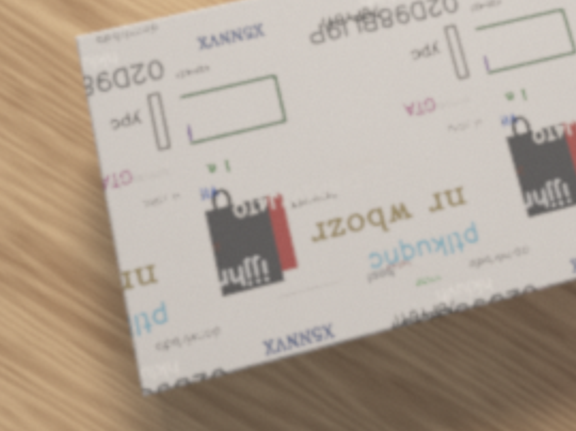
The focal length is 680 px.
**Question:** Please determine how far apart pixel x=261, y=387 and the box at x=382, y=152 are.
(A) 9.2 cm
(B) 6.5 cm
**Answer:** A

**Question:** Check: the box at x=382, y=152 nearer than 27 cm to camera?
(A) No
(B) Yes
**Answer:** B

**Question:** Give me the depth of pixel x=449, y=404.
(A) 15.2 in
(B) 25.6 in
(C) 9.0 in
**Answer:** C

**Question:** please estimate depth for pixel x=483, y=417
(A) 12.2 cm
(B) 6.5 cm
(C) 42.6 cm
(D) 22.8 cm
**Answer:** D

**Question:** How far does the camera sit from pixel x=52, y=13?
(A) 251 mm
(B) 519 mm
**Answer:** A

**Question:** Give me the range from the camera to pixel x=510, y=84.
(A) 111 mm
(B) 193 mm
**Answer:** B

